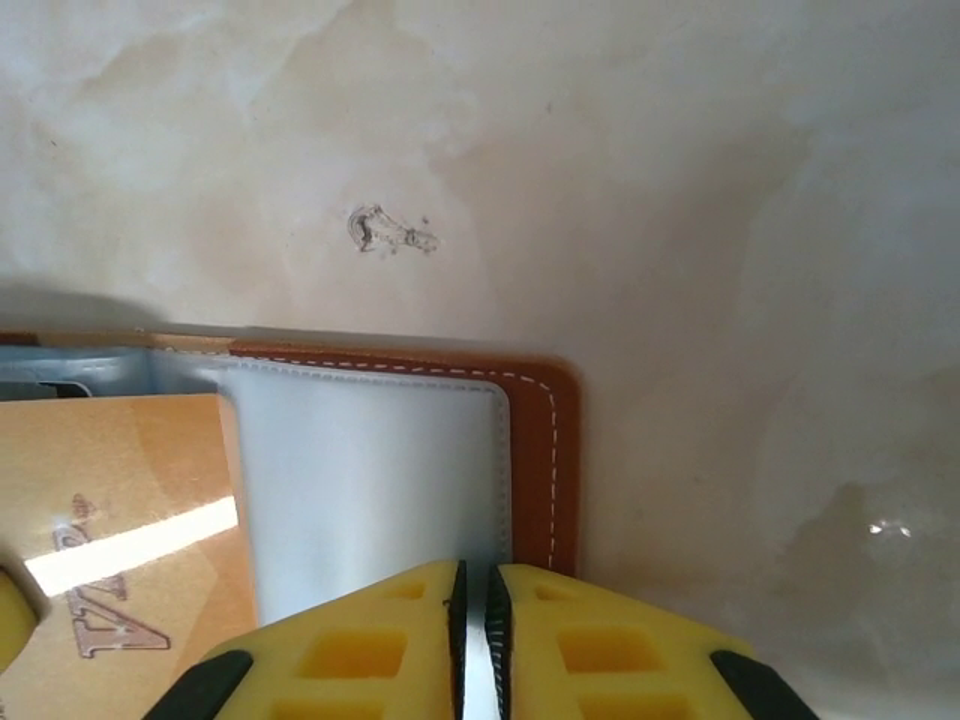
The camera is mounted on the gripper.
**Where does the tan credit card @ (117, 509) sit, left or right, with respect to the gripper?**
Left

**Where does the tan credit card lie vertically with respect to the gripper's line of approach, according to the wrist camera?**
Up by 0.6cm

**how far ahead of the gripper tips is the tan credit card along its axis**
~1.2cm

